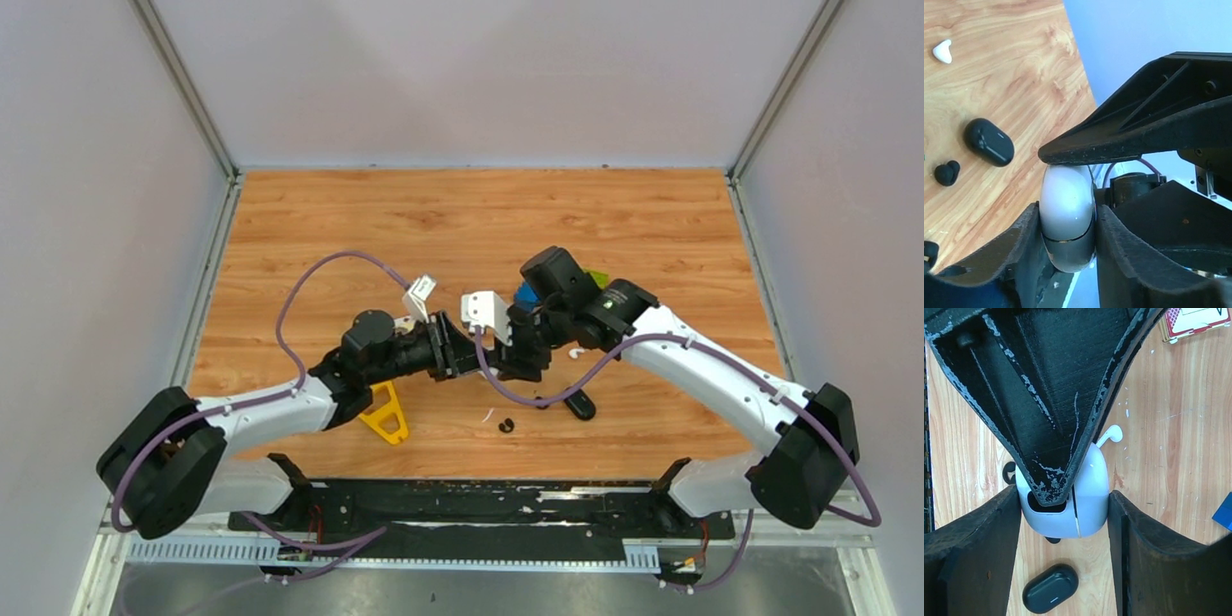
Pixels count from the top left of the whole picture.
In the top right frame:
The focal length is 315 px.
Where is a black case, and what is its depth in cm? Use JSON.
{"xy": [988, 141], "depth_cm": 32.1}
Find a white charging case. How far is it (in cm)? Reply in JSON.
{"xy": [1068, 206], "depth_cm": 12.3}
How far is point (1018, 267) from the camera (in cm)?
7.8
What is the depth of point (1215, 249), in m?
0.136
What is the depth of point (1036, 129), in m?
0.450
